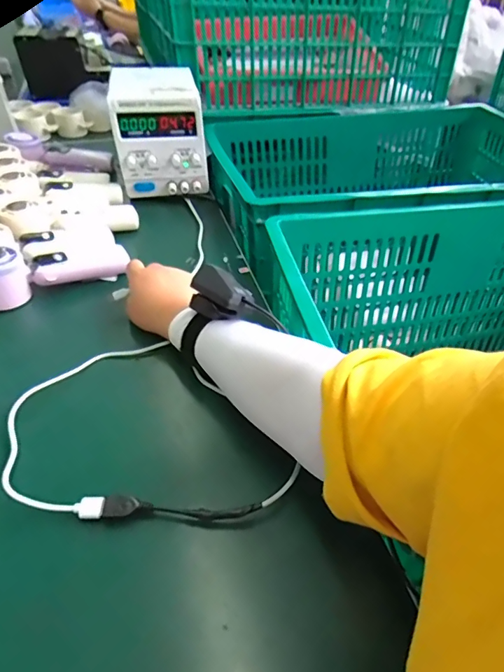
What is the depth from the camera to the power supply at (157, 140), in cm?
72.4
